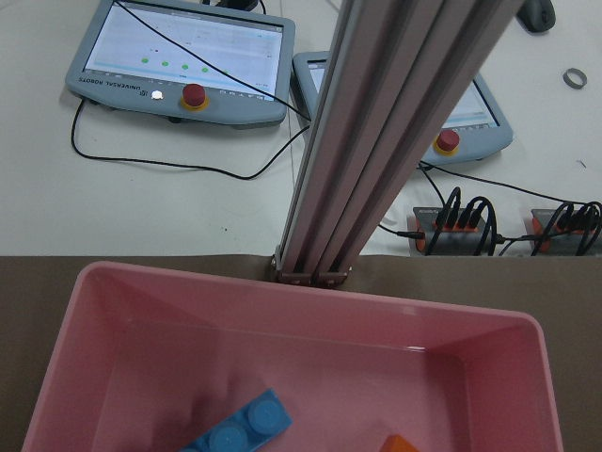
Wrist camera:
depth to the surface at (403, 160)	0.248m.
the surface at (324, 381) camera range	0.371m.
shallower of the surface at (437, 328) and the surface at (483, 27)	The surface at (483, 27).
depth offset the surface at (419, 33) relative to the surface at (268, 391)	-0.164m.
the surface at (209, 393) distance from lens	0.354m.
